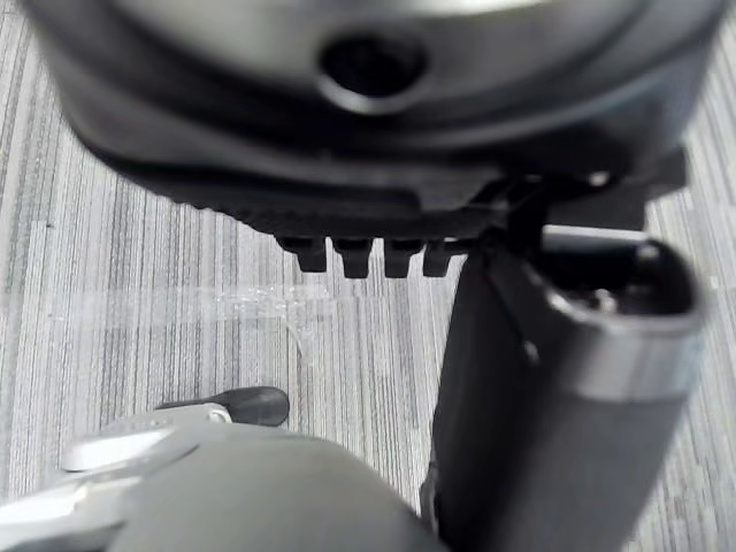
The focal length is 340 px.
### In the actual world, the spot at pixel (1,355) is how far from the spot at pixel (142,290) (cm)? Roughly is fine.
approximately 20 centimetres

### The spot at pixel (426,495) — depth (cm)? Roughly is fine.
approximately 8 centimetres

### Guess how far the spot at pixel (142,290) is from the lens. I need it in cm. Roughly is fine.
approximately 53 centimetres

